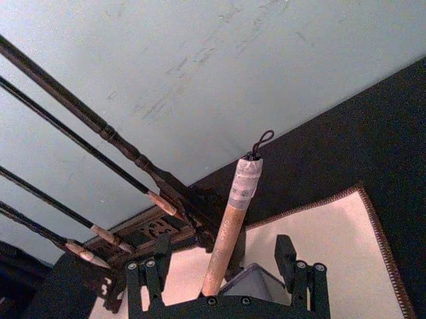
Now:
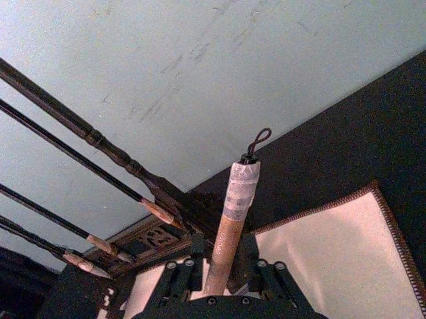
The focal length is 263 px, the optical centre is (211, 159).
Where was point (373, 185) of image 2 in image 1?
[359, 185]
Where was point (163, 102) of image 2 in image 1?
[166, 101]
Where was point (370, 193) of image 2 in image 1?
[356, 192]
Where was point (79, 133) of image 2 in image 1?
[94, 128]
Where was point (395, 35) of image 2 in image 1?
[385, 49]
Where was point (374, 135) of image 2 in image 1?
[363, 140]
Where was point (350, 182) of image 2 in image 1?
[339, 182]
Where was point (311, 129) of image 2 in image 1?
[306, 132]
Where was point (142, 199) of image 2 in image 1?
[148, 191]
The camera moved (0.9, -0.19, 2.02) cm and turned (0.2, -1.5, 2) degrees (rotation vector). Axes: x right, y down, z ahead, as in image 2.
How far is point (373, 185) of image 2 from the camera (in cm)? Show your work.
Match in image 1: (359, 185)
Lens distortion: small
With the camera's turn undone = (359, 185) rotated by (-0.2, 1.5, -2) degrees = (369, 181)
Parallax in x = 369 − 373 = -4 px, too small to triangulate
Estimated depth ≈ 22.8 cm
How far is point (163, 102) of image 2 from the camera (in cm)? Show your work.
Match in image 1: (166, 101)
Lens distortion: small
With the camera's turn undone = (166, 101) rotated by (-0.2, 1.5, -2) degrees = (171, 104)
Parallax in x = 171 − 163 = 8 px, too small to triangulate
Estimated depth ≈ 39.2 cm
